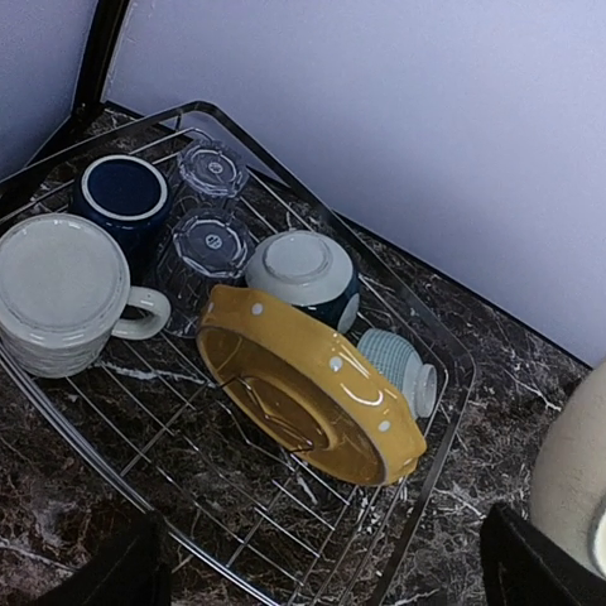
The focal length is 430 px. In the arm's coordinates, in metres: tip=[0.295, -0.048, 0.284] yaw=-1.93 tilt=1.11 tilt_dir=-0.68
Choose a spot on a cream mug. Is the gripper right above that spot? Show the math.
Cream mug: at (59, 291)
Where the gripper would land: (138, 543)
Error right in the image ≈ -0.095 m
Error up in the image ≈ 0.136 m
Image right, in the arm's axes = (cos(yaw), sin(yaw)) = (cos(-1.93), sin(-1.93)) = (-0.352, -0.936)
Image up, in the arm's axes = (-sin(yaw), cos(yaw)) = (0.936, -0.352)
Move = error right * image right + error up * image up = -0.095 * (-0.352, -0.936) + 0.136 * (0.936, -0.352) = (0.161, 0.041) m
Target = tip + move = (0.295, -0.048) + (0.161, 0.041) = (0.456, -0.007) m
Length of the move = sqrt(0.161^2 + 0.041^2) = 0.166 m
Lined up (within 0.02 m)? 0.166 >= 0.02, so no
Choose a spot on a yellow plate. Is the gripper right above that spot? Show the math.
Yellow plate: at (293, 373)
Where the gripper would land: (138, 543)
Error right in the image ≈ 0.052 m
Error up in the image ≈ 0.103 m
Image right, in the arm's axes = (cos(yaw), sin(yaw)) = (cos(-1.93), sin(-1.93)) = (-0.352, -0.936)
Image up, in the arm's axes = (-sin(yaw), cos(yaw)) = (0.936, -0.352)
Move = error right * image right + error up * image up = 0.052 * (-0.352, -0.936) + 0.103 * (0.936, -0.352) = (0.078, -0.085) m
Target = tip + move = (0.295, -0.048) + (0.078, -0.085) = (0.373, -0.133) m
Length of the move = sqrt(0.078^2 + (-0.085)^2) = 0.115 m
Lined up (within 0.02 m)? 0.115 >= 0.02, so no
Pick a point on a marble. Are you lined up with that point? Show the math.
Marble: at (18, 511)
Where the gripper would land: (138, 543)
Error right in the image ≈ -0.098 m
Error up in the image ≈ 0.004 m
Image right, in the arm's axes = (cos(yaw), sin(yaw)) = (cos(-1.93), sin(-1.93)) = (-0.352, -0.936)
Image up, in the arm's axes = (-sin(yaw), cos(yaw)) = (0.936, -0.352)
Move = error right * image right + error up * image up = -0.098 * (-0.352, -0.936) + 0.004 * (0.936, -0.352) = (0.038, 0.090) m
Target = tip + move = (0.295, -0.048) + (0.038, 0.090) = (0.333, 0.042) m
Length of the move = sqrt(0.038^2 + 0.090^2) = 0.098 m
Lined up (within 0.02 m)? 0.098 >= 0.02, so no
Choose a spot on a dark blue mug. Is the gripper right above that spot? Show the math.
Dark blue mug: at (119, 192)
Where the gripper would land: (138, 543)
Error right in the image ≈ -0.082 m
Error up in the image ≈ 0.234 m
Image right, in the arm's axes = (cos(yaw), sin(yaw)) = (cos(-1.93), sin(-1.93)) = (-0.352, -0.936)
Image up, in the arm's axes = (-sin(yaw), cos(yaw)) = (0.936, -0.352)
Move = error right * image right + error up * image up = -0.082 * (-0.352, -0.936) + 0.234 * (0.936, -0.352) = (0.248, -0.006) m
Target = tip + move = (0.295, -0.048) + (0.248, -0.006) = (0.543, -0.054) m
Length of the move = sqrt(0.248^2 + (-0.006)^2) = 0.248 m
Lined up (within 0.02 m)? 0.248 >= 0.02, so no
